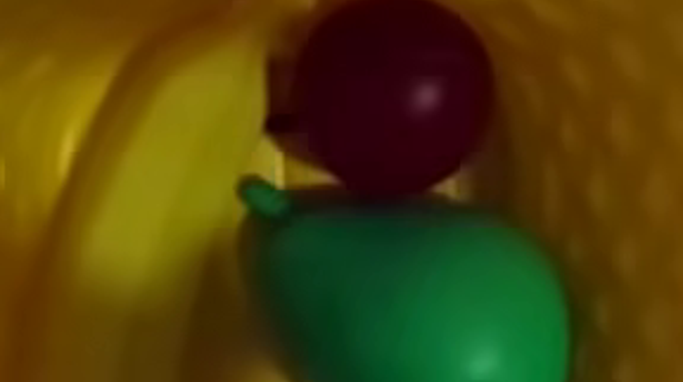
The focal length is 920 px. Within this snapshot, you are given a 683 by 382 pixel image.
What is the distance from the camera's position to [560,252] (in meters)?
0.232

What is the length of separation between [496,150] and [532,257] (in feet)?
0.113

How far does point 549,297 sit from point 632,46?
2.67 inches

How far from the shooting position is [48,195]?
224 mm

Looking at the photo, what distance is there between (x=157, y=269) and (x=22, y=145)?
45 millimetres

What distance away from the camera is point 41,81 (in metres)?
0.211

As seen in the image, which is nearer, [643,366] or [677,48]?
[677,48]

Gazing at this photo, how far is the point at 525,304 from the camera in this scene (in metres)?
0.218

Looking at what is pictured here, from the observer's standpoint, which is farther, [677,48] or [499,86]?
[499,86]

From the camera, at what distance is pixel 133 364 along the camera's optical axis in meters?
0.221

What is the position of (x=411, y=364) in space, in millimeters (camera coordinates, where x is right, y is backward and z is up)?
(17, -215, -41)

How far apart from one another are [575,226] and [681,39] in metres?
0.067

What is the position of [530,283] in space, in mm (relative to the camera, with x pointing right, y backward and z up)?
(46, -220, -22)

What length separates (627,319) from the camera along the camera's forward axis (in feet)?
0.692

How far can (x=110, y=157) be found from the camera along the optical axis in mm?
223

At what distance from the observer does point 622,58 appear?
0.190 m

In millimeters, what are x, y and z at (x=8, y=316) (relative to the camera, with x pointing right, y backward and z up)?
(-83, -218, -32)

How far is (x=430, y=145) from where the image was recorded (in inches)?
8.82

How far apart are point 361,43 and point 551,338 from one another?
8.5 centimetres

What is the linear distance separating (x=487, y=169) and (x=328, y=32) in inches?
2.32
